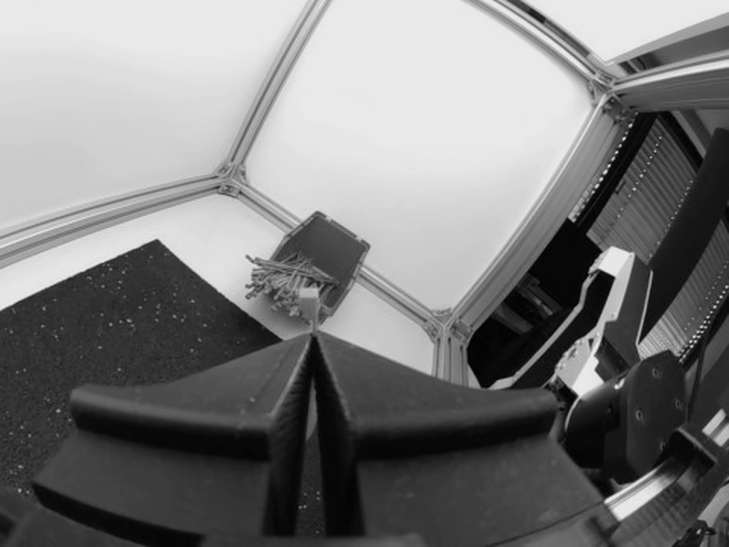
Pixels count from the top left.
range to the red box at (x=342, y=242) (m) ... 0.745
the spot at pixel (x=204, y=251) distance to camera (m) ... 0.608
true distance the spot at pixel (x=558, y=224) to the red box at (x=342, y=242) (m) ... 0.517
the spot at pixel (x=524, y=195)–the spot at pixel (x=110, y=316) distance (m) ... 0.851
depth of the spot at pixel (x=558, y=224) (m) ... 0.727
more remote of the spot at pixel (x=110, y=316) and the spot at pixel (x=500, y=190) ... spot at pixel (x=500, y=190)
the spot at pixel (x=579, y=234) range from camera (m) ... 1.696
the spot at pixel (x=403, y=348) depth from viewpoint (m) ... 0.751
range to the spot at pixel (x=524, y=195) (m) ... 0.748
